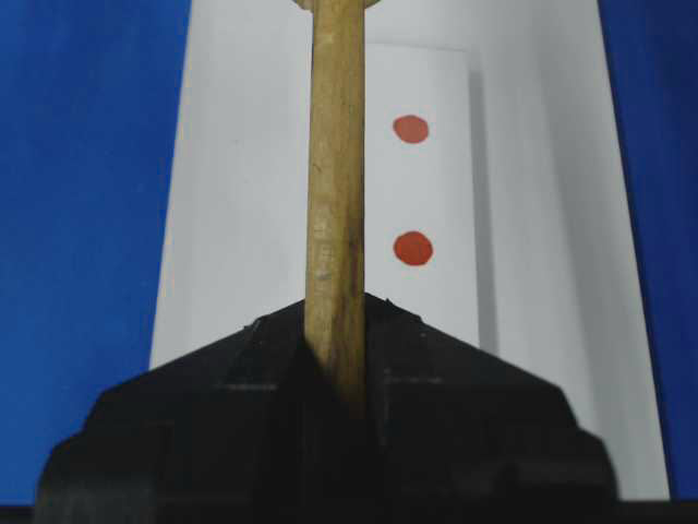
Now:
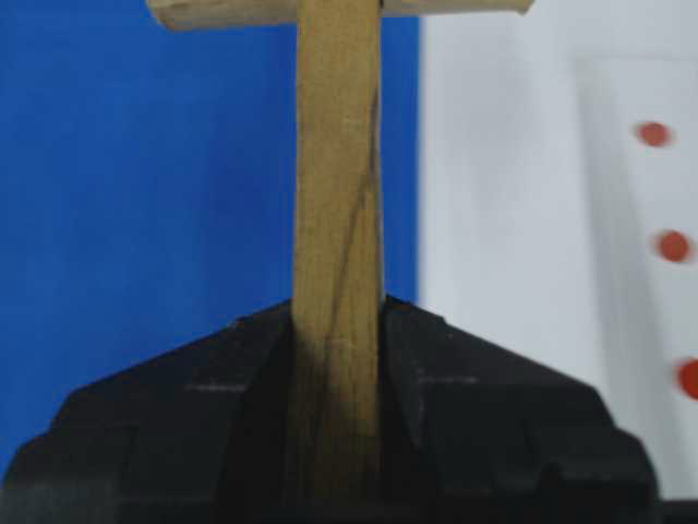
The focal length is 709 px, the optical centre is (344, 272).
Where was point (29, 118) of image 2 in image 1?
out of view
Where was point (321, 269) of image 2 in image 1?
moved
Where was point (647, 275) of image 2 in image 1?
[387, 278]
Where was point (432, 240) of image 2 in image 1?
[184, 232]
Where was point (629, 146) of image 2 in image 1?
[388, 142]
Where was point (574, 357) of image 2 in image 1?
hidden
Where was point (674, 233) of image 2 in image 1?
[418, 234]
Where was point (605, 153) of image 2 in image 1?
hidden
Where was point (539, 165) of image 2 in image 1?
[301, 154]
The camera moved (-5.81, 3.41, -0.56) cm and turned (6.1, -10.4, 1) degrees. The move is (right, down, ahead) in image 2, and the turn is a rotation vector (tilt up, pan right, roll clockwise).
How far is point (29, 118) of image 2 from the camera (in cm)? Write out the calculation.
Match in image 1: out of view, so can't triangulate
Estimated depth ≈ 41.8 cm
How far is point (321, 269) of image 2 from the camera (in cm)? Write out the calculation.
Match in image 1: it moved, so can't triangulate
Estimated depth ≈ 13.6 cm
